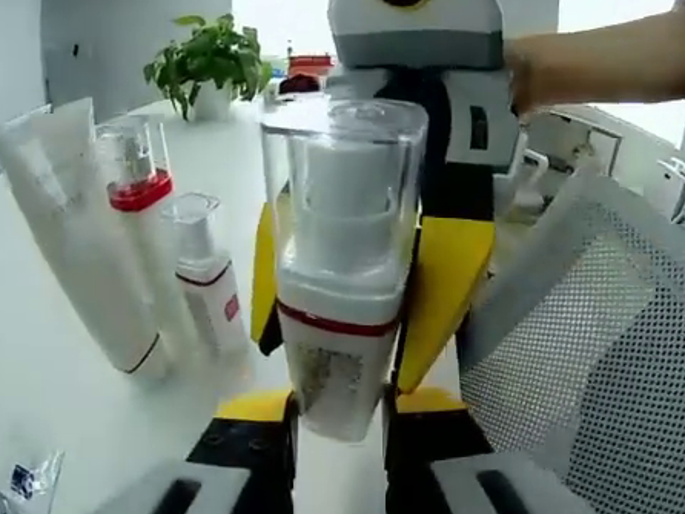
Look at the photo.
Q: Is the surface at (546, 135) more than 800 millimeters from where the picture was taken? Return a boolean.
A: true
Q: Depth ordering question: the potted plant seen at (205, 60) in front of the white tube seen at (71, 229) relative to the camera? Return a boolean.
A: false
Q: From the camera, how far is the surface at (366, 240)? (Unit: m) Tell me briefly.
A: The camera sees the surface at (366, 240) at a depth of 0.064 meters.
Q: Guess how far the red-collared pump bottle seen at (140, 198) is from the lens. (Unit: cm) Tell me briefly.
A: In camera coordinates, the red-collared pump bottle seen at (140, 198) has a depth of 15.4 centimeters.
